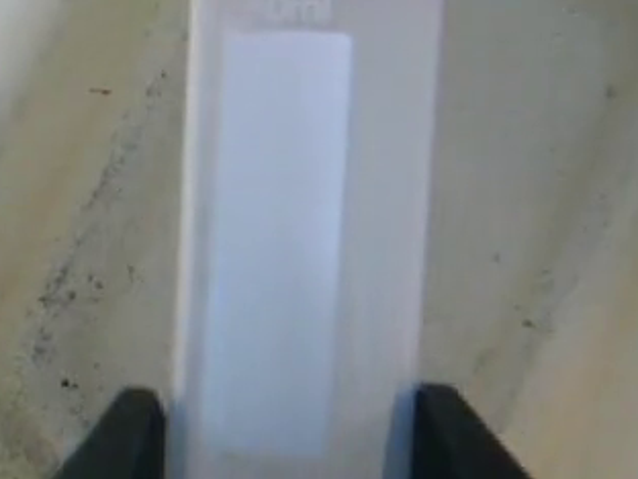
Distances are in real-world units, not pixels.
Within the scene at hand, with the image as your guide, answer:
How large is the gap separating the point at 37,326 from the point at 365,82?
0.225m

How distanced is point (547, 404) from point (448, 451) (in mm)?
203

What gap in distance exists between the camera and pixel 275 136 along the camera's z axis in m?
0.096

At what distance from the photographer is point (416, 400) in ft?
0.348

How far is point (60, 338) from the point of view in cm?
30.0

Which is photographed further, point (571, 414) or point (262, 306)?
point (571, 414)

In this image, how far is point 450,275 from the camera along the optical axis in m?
0.292

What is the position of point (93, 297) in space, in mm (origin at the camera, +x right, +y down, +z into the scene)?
(-67, 17, 299)

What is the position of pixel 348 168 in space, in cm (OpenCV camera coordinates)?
(0.3, -0.7, 9.7)

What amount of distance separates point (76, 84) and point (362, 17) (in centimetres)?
19.6

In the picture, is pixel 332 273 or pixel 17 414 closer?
pixel 332 273

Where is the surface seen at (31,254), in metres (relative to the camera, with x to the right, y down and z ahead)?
(-0.085, 0.005, 0.296)

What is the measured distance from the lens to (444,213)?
293 millimetres

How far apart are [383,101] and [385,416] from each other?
31mm

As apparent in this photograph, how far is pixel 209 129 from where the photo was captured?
0.100 metres

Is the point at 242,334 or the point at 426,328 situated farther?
the point at 426,328

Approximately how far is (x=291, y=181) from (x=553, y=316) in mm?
207

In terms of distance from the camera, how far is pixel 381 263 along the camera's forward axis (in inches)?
3.90

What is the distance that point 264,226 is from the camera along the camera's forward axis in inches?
3.80

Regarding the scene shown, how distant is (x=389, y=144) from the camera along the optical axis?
0.325 feet

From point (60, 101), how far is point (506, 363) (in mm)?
145
